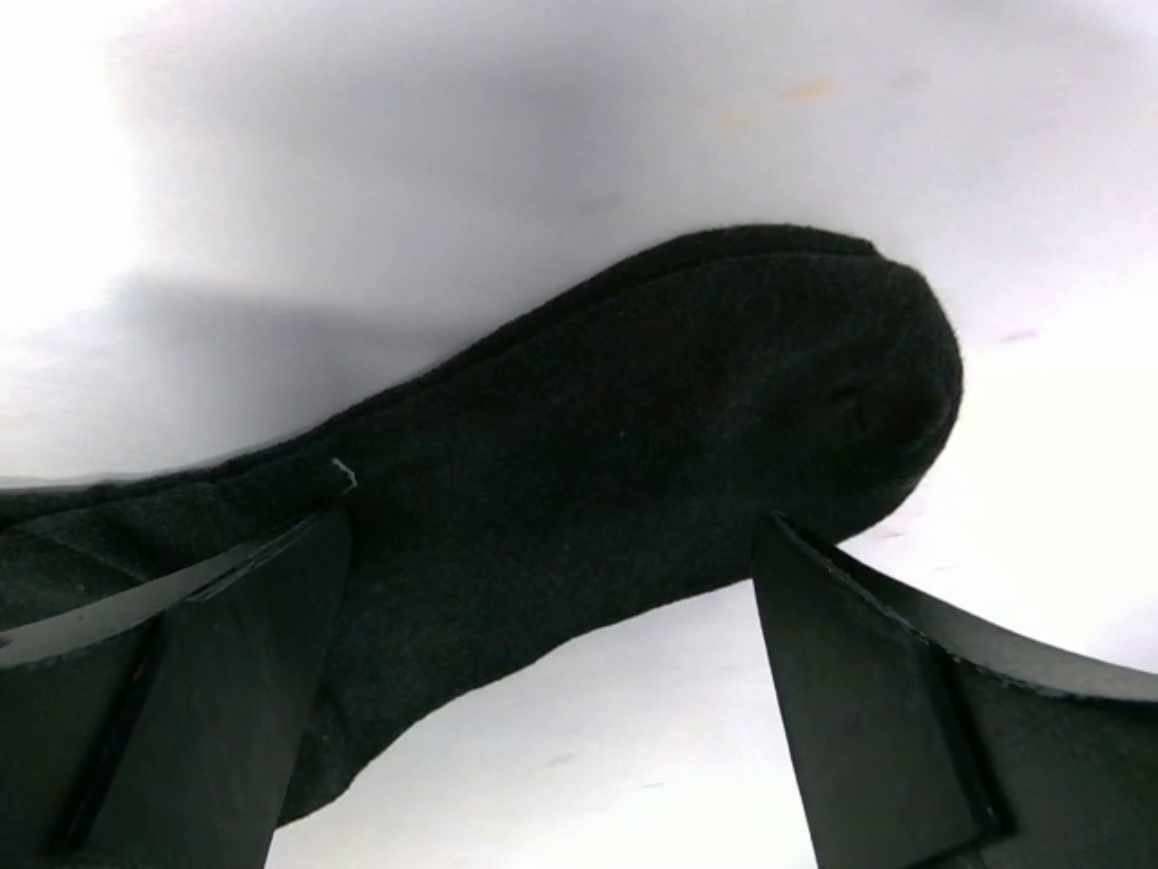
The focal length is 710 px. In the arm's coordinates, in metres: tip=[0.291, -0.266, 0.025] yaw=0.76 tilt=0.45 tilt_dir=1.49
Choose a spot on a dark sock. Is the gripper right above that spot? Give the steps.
Dark sock: pixel (572, 478)
Spot straight below the gripper: (535, 496)
Error right in the picture ~ 0.009 m
Error up in the picture ~ 0.004 m
Picture right, in the arm's axes = (cos(yaw), sin(yaw)) = (cos(0.76), sin(0.76)) = (0.725, 0.689)
Picture up, in the arm's axes = (-sin(yaw), cos(yaw)) = (-0.689, 0.725)
Move = error right * picture right + error up * picture up = 0.009 * (0.725, 0.689) + 0.004 * (-0.689, 0.725) = (0.004, 0.009) m
New position = tip + move = (0.291, -0.266) + (0.004, 0.009) = (0.295, -0.257) m
Length of the move = sqrt(0.004**2 + 0.009**2) = 0.010 m
Lined up (within 0.02 m)? 0.010 < 0.02, so yes
